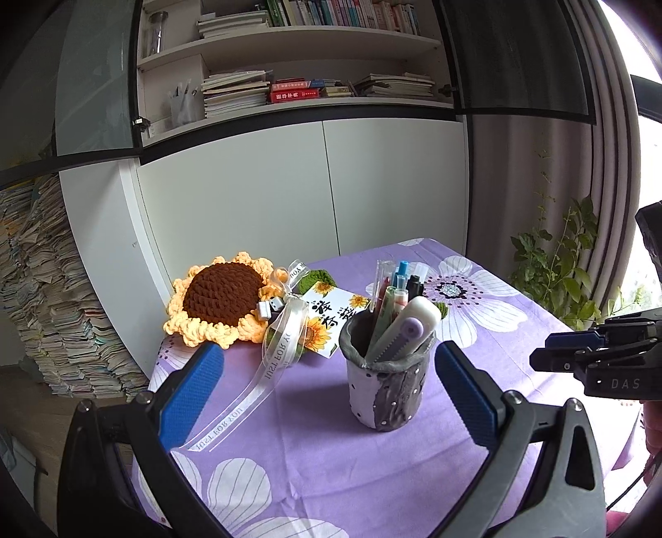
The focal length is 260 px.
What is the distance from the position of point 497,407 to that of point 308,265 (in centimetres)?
48.0

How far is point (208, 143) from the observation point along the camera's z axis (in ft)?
1.758

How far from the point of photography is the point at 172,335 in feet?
1.169

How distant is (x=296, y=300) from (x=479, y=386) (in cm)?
26.7

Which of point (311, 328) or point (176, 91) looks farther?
point (176, 91)

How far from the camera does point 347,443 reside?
0.195 m

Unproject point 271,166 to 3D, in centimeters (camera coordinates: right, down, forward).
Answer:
(-16.1, -27.2, 61.5)

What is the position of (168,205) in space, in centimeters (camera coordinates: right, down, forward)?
(-44.1, -17.6, 56.3)

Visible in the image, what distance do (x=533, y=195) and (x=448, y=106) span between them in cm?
42.3

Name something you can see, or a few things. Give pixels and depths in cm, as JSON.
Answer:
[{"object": "white utility knife", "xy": [416, 325], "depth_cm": 14.9}, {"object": "white cabinet", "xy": [290, 195], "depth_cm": 66.4}, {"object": "crocheted sunflower", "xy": [224, 298], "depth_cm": 32.8}, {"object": "grey clay pen holder", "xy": [387, 389], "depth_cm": 16.8}, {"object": "purple flowered tablecloth", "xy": [323, 447], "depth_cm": 19.3}, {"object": "printed card", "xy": [331, 319], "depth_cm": 32.5}]

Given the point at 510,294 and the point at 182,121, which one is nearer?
the point at 510,294

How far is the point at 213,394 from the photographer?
255 mm

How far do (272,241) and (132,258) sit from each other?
0.409 metres

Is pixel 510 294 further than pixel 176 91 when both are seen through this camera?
No

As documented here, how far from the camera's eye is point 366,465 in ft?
0.563

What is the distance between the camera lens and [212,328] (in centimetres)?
30.5

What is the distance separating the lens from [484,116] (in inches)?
26.54

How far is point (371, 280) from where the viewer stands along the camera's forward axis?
1.474 feet
